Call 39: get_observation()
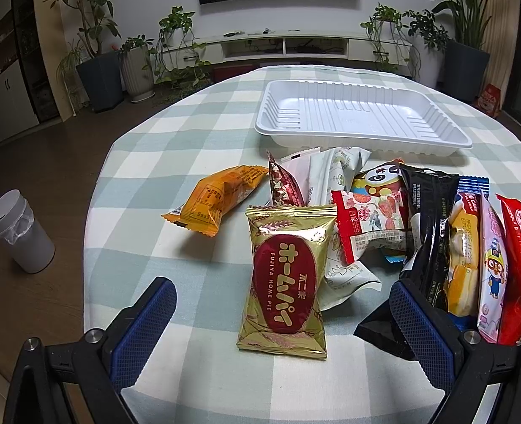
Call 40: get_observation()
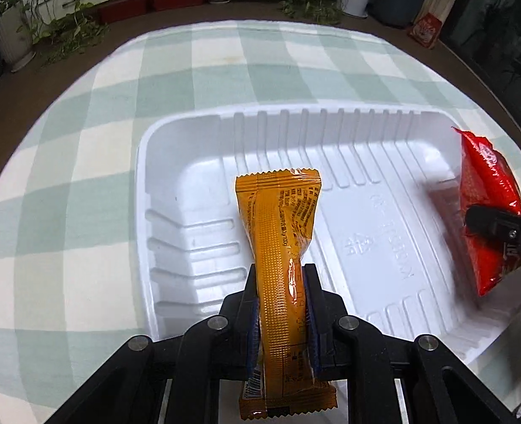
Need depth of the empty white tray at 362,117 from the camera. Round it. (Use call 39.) 35 centimeters, roughly.
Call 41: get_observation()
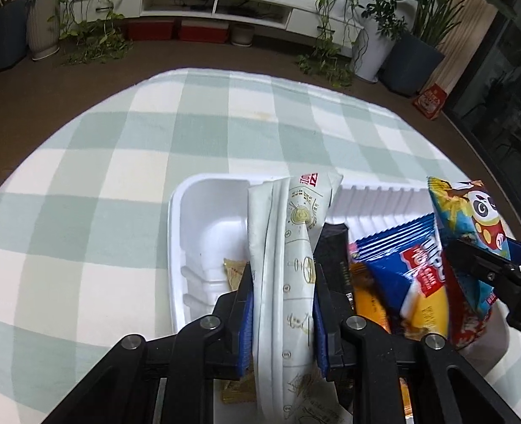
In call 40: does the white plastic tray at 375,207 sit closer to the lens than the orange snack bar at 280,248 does no
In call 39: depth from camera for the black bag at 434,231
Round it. Maybe 13 centimeters.
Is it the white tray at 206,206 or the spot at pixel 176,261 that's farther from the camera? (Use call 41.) The white tray at 206,206 lies farther out.
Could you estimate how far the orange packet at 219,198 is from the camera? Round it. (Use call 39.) 20 centimeters or so.
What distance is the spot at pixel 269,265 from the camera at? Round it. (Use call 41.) 10 centimeters or so.
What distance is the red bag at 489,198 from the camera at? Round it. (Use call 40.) Looks like 12 centimeters.
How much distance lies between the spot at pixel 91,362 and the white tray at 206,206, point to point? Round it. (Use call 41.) About 13 centimeters, straight-line.
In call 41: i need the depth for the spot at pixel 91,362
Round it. It's about 11 centimeters away.
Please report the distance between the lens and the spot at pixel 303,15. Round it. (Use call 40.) 132 centimeters from the camera.
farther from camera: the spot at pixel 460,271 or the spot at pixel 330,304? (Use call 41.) That's the spot at pixel 460,271.
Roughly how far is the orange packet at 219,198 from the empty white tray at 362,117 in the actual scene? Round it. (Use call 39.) Roughly 27 centimeters.
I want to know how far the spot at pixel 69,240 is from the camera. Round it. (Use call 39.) Estimated at 95 centimeters.
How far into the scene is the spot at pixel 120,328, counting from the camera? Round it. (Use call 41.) The spot at pixel 120,328 sits about 13 centimeters away.
